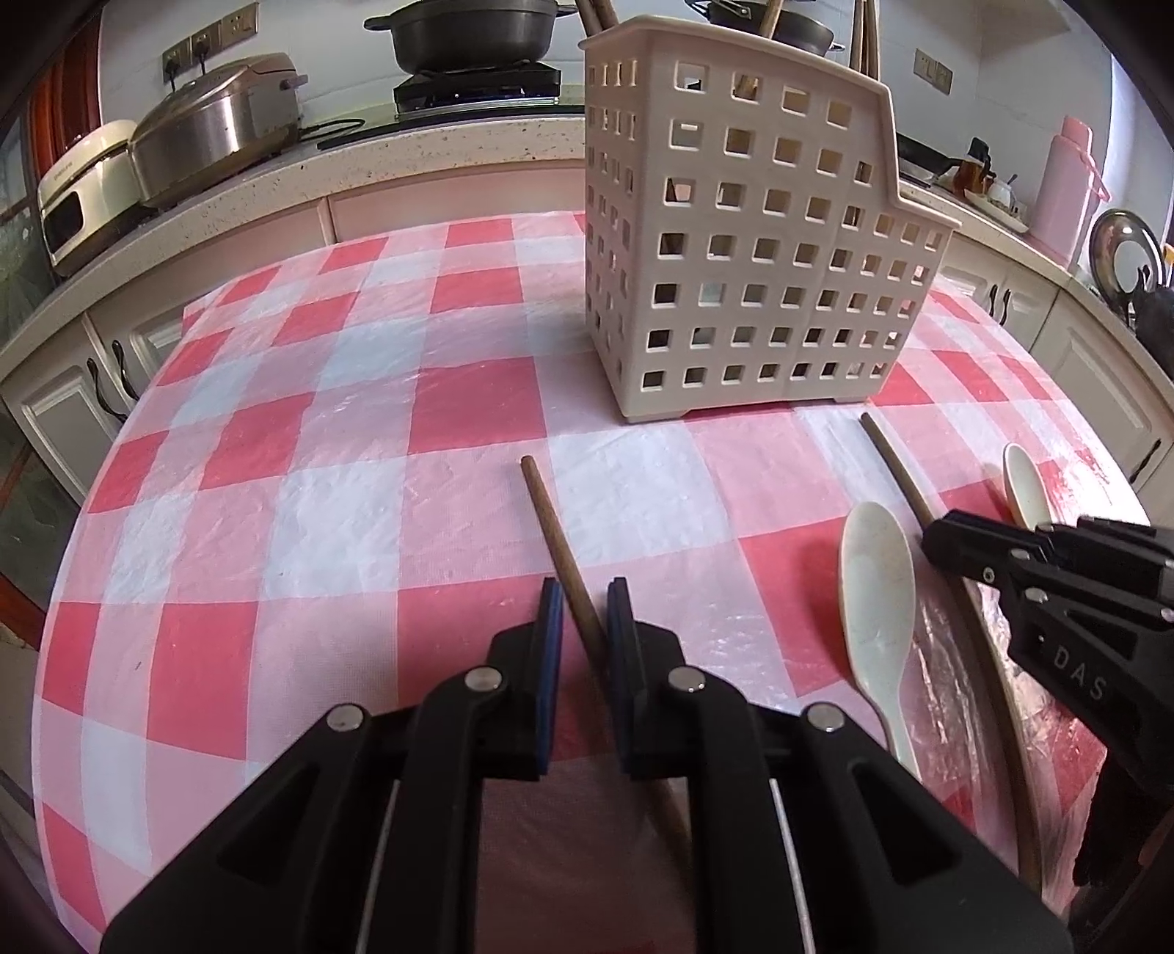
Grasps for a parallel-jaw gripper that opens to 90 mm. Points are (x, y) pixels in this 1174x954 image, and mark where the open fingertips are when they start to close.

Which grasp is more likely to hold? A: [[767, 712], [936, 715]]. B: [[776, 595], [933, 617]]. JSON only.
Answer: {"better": "B", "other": "misses"}

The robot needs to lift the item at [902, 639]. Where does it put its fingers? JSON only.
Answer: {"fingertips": [[792, 609], [919, 594]]}

